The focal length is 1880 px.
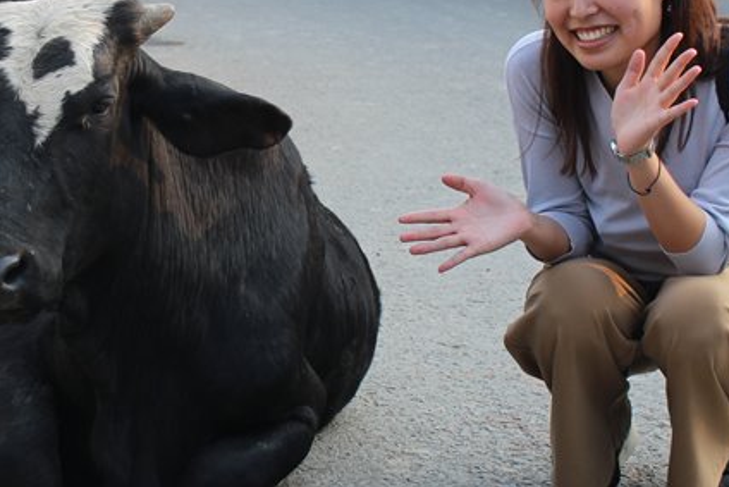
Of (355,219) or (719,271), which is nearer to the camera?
(719,271)

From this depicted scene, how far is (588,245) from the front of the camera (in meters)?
4.11

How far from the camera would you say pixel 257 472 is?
3851 mm

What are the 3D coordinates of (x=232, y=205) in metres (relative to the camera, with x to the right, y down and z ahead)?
(-0.28, -0.08, 4.05)

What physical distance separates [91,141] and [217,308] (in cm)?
47

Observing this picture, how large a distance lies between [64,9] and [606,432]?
55.3 inches

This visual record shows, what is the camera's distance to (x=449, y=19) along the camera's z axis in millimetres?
16137

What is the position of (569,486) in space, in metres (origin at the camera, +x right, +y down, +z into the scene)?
(0.42, 0.50, 3.92)

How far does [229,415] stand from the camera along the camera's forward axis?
393 cm

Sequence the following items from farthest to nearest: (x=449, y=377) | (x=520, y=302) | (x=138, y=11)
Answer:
(x=520, y=302)
(x=449, y=377)
(x=138, y=11)

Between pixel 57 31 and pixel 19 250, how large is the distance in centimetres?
54

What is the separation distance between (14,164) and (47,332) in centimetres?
58

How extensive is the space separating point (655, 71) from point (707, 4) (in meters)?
0.36

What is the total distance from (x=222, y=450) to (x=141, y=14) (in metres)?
0.91

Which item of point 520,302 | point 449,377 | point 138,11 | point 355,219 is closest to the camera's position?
point 138,11

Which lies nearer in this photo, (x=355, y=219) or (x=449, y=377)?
(x=449, y=377)

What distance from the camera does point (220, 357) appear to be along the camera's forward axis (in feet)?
12.8

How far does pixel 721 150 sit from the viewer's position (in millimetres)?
3867

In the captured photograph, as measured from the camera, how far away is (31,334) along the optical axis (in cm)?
406

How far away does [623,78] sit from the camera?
373 centimetres

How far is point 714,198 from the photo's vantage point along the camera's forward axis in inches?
151

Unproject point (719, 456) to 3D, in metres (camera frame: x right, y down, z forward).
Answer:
(0.72, 0.43, 3.90)

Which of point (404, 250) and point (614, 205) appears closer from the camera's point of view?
point (614, 205)
